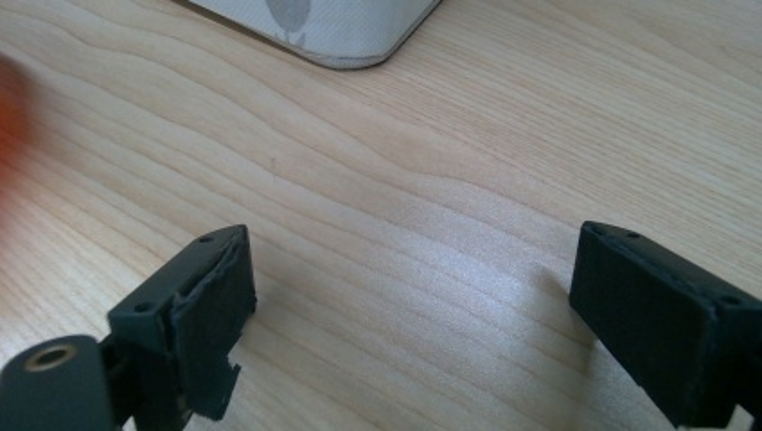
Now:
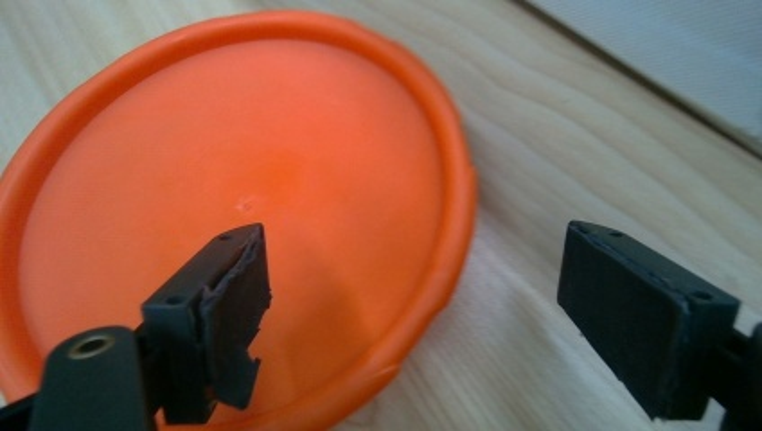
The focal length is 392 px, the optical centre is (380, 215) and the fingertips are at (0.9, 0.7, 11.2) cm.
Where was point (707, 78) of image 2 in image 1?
out of view
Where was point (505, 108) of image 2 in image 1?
[91, 62]
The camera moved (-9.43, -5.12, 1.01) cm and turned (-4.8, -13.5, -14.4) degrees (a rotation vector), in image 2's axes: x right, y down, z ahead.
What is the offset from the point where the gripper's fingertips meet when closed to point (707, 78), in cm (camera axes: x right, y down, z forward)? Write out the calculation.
Match in image 1: out of view, so can't triangulate
Estimated depth ≈ 12.1 cm
Right of the camera = (x − centre x) × depth ÷ focal length = (707 − 380) × 12.1 ÷ 392 = 10.1 cm
Down from the camera = (y − centre y) × depth ÷ focal length = (78 − 215) × 12.1 ÷ 392 = -4.2 cm
Offset = (right, down, depth) − fingertips = (10.1, -4.2, 12.1) − (0.9, 0.7, 11.2) = (9.2, -4.9, 0.9) cm
Between the fingers? no
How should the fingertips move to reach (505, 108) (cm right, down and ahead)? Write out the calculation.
Match in image 1: (91, 62)
Lens distortion: small
Without the rotation = (91, 62) rotated by (4.8, 13.5, 14.4) degrees = (250, -8)
Shift in x = 250 − 505 = -255 px
Pixels from centre = 250 − 380 = -130 px
Depth = (focal length × move right − pixels from centre × move ahead) ÷ shift = (392 × (-9.43) − (-130) × 1.01) ÷ (-255) = (-3696.56 − (-131.3)) ÷ (-255) = -3565.26 ÷ (-255) = 14.0 cm
Right of the camera = (x − centre x) × depth ÷ focal length = (505 − 380) × 14.0 ÷ 392 = 4.5 cm
Down from the camera = (y − centre y) × depth ÷ focal length = (108 − 215) × 14.0 ÷ 392 = -3.8 cm
Offset = (right, down, depth) − fingertips = (4.5, -3.8, 14.0) − (0.9, 0.7, 11.2) = (3.6, -4.5, 2.8) cm
Between the fingers? no
